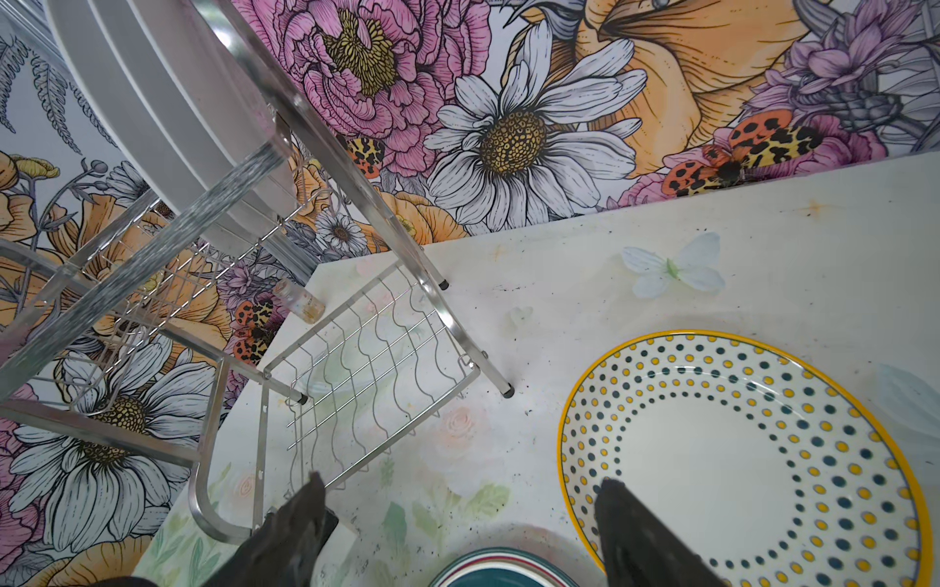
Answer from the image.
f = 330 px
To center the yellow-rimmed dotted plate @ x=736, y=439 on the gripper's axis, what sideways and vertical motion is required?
22.1 cm right / 12.0 cm down
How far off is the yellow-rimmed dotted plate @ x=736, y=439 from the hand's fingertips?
28.5 cm
